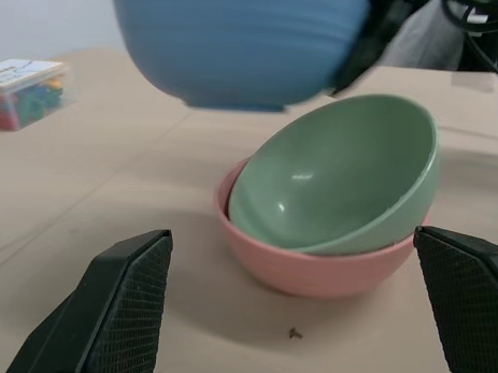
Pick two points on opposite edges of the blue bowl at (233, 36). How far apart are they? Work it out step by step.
True size ~ 12.3 cm
Endpoints: (122, 30), (352, 43)
Size in the image = sqrt((352 - 122)**2 + (43 - 30)**2) = 230 px
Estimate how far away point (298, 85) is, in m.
0.231
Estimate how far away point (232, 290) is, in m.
0.275
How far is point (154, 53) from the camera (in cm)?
21.4
